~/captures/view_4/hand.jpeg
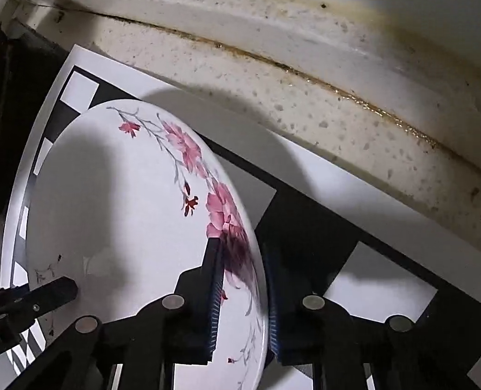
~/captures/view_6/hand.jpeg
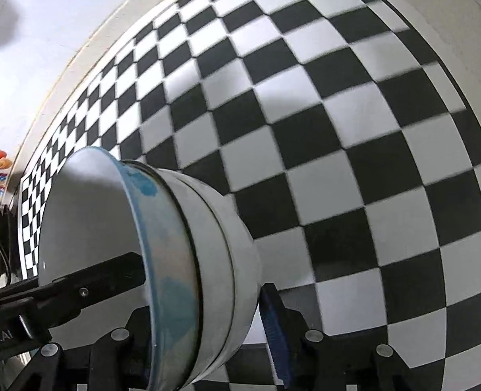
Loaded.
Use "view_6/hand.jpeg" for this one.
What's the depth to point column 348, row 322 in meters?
The depth is 0.119 m.
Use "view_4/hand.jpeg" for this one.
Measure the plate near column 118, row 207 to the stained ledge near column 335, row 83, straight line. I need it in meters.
Around 0.142 m.
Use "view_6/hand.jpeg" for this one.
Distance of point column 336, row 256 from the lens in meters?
Somewhere near 0.129 m.
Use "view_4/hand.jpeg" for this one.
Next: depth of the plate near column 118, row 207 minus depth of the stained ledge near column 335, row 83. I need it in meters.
Something like 0.059 m.
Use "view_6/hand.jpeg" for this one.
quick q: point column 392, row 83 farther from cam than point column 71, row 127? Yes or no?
No
